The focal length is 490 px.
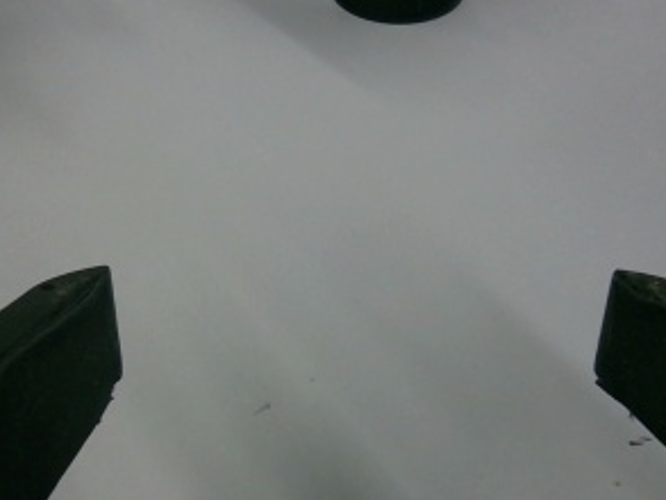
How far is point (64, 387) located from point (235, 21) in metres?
0.27

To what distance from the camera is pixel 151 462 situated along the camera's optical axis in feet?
0.50

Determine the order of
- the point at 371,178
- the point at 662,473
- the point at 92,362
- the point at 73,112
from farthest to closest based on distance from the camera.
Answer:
the point at 73,112 → the point at 371,178 → the point at 662,473 → the point at 92,362

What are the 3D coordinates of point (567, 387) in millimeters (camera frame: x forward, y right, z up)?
(166, 78, -46)

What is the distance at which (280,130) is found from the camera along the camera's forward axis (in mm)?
239

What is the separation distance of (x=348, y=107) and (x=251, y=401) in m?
0.15

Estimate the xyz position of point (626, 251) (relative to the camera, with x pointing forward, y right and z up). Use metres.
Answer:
(0.197, 0.115, -0.001)

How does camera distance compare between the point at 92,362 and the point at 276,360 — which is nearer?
the point at 92,362

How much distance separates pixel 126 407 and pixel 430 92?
0.659 feet

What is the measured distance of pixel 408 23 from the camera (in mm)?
288

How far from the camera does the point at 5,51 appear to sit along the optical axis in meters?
0.28

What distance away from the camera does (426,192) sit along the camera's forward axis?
0.21 meters

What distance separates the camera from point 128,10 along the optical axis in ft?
0.99

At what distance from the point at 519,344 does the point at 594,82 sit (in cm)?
15.9

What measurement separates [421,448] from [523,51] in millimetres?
221

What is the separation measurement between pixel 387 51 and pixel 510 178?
107mm

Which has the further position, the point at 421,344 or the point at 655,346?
the point at 421,344

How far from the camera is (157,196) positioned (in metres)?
0.21

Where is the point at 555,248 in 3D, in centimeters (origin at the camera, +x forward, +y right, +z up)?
(19.8, 8.8, 0.0)

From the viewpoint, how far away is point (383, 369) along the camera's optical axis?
0.17 meters

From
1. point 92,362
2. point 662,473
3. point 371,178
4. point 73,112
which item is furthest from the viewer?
point 73,112

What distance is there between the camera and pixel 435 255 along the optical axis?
0.20 m

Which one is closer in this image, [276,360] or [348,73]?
[276,360]
